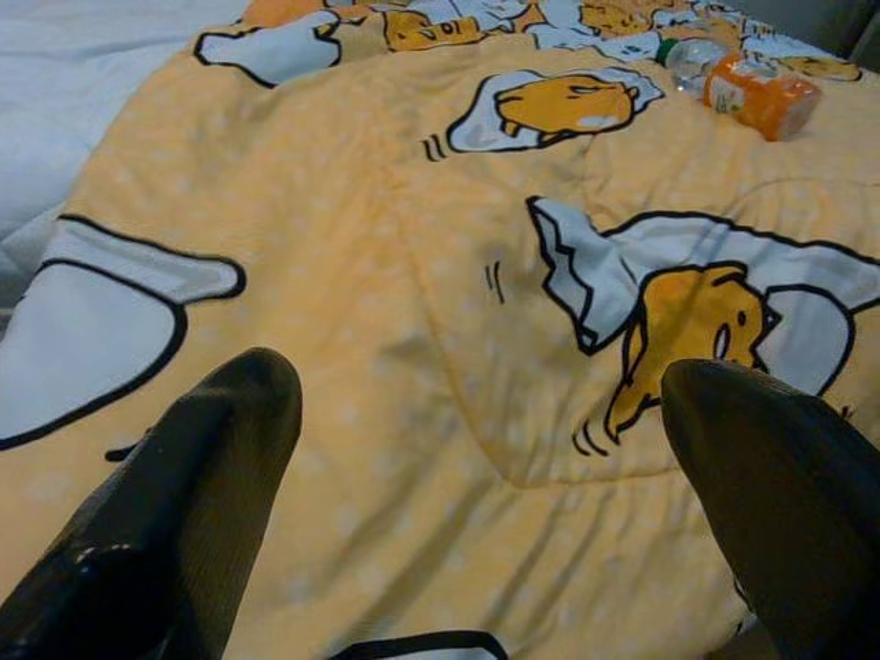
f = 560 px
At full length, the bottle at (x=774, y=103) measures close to 179 millimetres.
